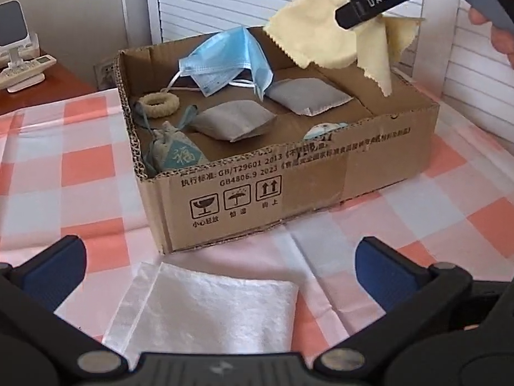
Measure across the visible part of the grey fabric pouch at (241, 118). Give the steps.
True span ≈ 7.2 cm
Opposite edges: (197, 130), (270, 111)
Span in the image = √((270 − 197)² + (130 − 111)²) = 75 px
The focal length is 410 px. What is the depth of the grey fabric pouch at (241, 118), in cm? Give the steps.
Distance = focal length × true span ÷ span in the image = 410 × 7.2 ÷ 75 = 39.4 cm
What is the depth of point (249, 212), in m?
0.306
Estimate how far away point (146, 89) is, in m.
0.490
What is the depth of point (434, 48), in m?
0.500
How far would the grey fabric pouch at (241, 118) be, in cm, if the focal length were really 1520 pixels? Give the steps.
Distance = focal length × true span ÷ span in the image = 1520 × 7.2 ÷ 75 = 145.9 cm
